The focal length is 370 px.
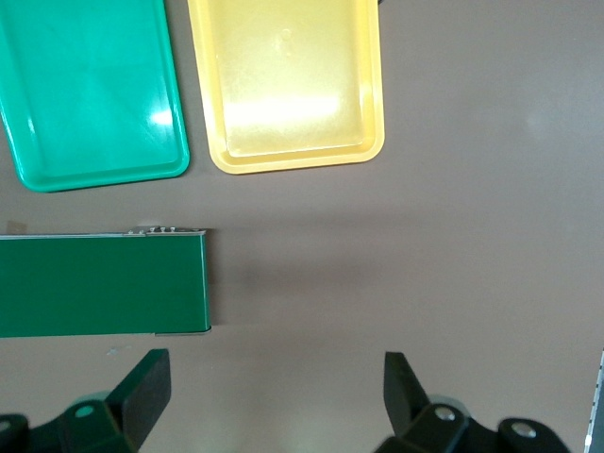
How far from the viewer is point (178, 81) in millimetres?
543

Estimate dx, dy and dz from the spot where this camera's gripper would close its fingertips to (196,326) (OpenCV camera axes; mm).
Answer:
(-151, 88, 386)

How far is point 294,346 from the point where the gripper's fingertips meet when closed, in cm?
49.9

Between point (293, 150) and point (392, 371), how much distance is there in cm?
47.6

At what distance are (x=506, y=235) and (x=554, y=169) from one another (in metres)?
0.134

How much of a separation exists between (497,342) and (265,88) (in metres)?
0.600

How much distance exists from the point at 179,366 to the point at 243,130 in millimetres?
418

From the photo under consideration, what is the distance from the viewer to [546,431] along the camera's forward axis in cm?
9.5

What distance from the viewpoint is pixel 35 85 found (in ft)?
1.742

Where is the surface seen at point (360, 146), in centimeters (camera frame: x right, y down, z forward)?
(8.8, -12.7, 57.0)

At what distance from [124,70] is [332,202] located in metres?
0.371

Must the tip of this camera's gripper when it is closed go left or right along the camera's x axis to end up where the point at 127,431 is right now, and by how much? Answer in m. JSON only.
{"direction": "left", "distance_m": 0.045}

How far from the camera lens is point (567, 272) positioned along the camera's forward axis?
2.117ft

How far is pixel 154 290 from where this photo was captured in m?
0.535

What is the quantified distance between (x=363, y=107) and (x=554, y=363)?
595 millimetres

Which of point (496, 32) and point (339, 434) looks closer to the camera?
point (496, 32)

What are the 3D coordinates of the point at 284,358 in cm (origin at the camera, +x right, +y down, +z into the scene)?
(-3.5, 23.0, 64.3)

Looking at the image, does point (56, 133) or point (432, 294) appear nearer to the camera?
point (56, 133)

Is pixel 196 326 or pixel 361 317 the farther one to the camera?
pixel 361 317

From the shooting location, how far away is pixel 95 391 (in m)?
0.633

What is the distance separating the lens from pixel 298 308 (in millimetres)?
627

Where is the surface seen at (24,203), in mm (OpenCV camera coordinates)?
(-437, -38, 564)

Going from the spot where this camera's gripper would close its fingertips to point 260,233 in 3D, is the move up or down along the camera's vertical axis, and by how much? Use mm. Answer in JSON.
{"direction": "up", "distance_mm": 51}

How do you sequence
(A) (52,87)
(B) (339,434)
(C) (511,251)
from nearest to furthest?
1. (A) (52,87)
2. (C) (511,251)
3. (B) (339,434)

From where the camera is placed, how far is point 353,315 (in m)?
0.635

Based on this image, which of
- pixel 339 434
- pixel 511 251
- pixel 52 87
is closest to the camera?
pixel 52 87

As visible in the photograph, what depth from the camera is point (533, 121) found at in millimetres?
589
